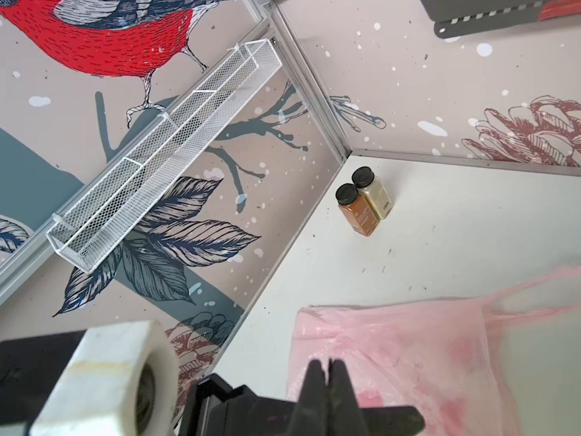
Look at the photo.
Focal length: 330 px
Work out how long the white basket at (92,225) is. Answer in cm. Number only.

45.2

